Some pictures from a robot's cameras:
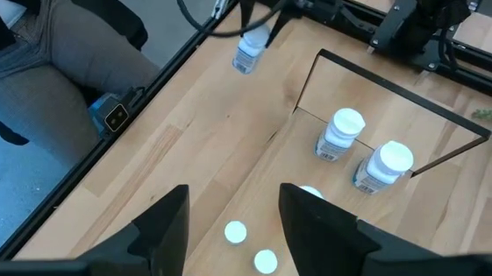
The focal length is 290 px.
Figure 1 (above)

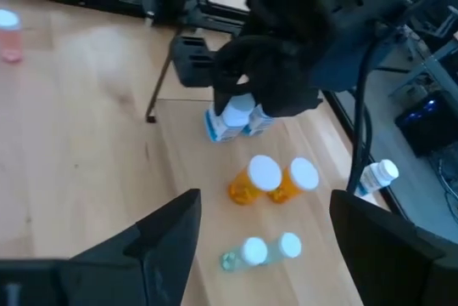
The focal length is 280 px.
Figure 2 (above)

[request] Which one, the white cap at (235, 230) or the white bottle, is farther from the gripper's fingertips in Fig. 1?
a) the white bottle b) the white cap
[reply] a)
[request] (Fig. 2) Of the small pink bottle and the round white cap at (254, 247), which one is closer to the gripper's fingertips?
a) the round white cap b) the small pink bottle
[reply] a)
